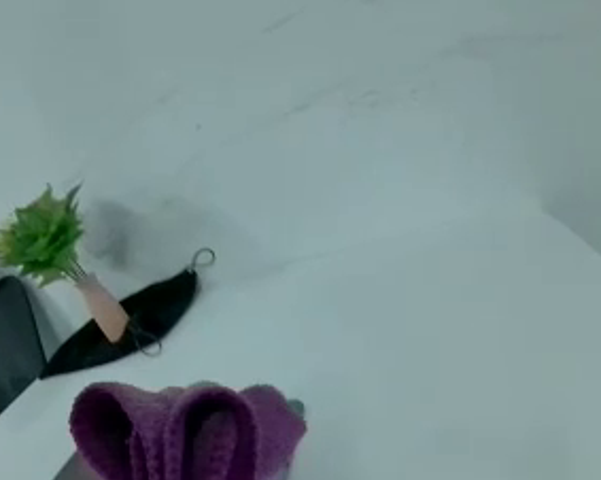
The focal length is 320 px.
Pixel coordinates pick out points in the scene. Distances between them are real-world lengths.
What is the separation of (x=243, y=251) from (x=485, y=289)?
0.364 meters

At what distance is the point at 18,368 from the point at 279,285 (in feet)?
2.725

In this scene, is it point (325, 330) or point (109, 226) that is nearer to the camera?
point (325, 330)

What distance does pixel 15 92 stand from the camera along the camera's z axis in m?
0.498

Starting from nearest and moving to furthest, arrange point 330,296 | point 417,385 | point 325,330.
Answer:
1. point 417,385
2. point 325,330
3. point 330,296

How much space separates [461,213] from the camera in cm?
46.3

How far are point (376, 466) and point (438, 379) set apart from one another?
3.30 inches

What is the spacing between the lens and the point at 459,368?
226mm

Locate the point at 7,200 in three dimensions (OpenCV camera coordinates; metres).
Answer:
(-0.674, -0.153, 0.597)

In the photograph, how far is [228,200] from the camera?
0.523m

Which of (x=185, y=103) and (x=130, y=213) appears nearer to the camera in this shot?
(x=185, y=103)

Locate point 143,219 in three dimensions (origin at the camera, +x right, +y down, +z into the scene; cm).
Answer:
(-28.2, -5.0, 56.3)

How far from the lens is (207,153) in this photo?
501 mm

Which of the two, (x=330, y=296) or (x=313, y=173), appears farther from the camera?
(x=313, y=173)

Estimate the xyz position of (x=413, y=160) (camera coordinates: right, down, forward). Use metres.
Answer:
(0.148, -0.107, 0.454)

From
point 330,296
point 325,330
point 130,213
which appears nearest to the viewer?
point 325,330

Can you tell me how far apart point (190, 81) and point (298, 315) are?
0.367 m

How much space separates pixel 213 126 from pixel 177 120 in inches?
2.37

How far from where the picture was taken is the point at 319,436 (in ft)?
0.652

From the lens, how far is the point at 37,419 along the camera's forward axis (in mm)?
315

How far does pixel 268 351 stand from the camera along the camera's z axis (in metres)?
0.319

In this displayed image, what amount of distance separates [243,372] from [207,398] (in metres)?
0.233

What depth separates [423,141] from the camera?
0.444 metres
